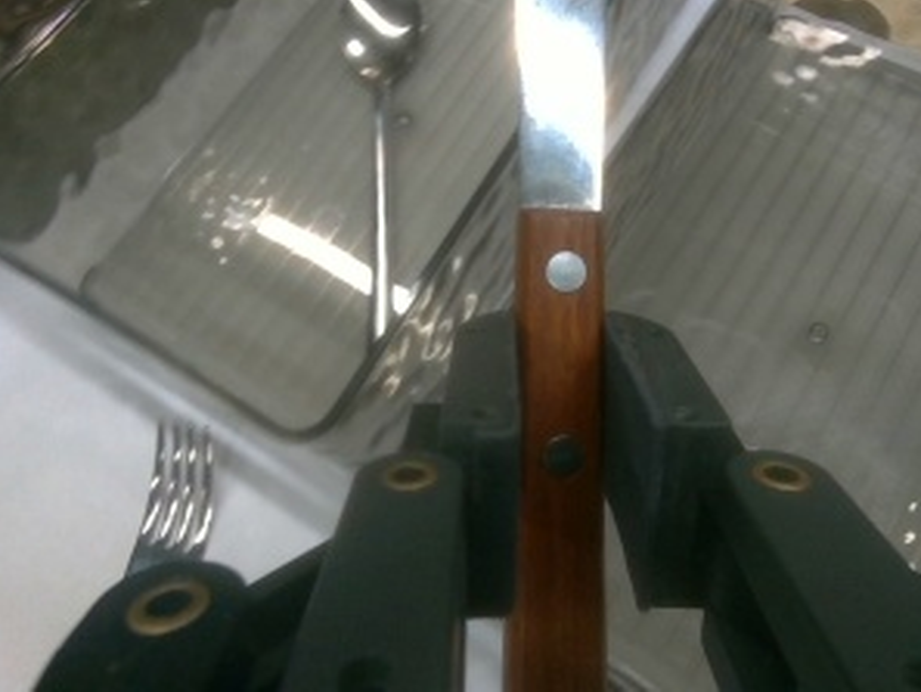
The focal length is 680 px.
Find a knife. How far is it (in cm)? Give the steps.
Position in the image: (556, 622)
Edges: (520, 319), (601, 319)
Size in pixels = 601 - 520 = 81 px
Real size ~ 1.0 cm
Depth = focal length * real size / size in pixels = 680 * 1.0 / 81 = 8.4 cm
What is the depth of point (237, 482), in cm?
23.3
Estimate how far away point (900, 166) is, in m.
0.256
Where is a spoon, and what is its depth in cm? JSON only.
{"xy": [382, 7], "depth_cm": 27.5}
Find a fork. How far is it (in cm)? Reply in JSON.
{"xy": [178, 513], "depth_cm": 23.0}
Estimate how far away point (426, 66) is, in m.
0.289
